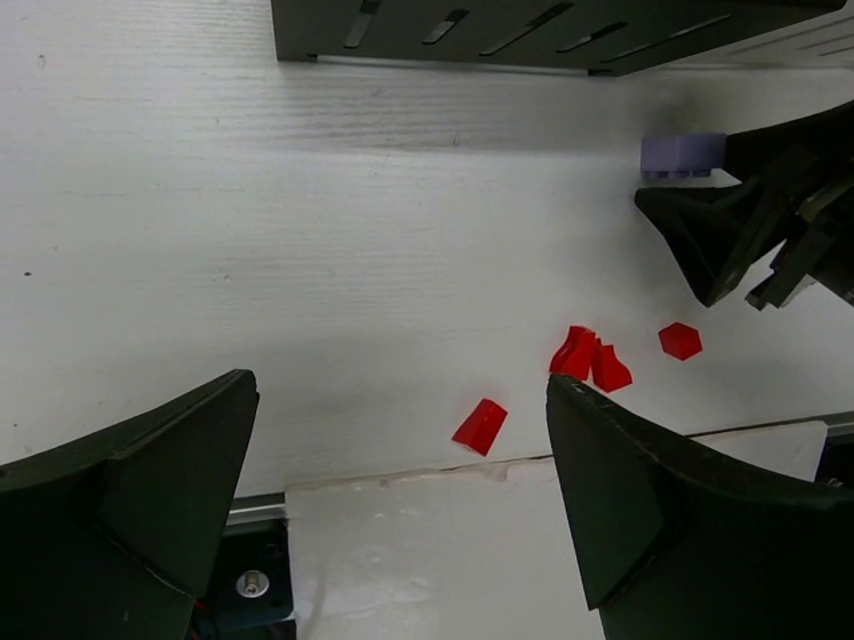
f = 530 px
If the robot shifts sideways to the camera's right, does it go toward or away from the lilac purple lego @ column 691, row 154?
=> Toward.
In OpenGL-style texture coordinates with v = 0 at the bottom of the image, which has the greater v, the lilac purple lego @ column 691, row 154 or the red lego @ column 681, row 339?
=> The lilac purple lego.
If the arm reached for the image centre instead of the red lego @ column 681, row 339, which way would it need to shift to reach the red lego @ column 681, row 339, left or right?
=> Right.
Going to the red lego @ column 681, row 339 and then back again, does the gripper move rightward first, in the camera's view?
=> Yes.
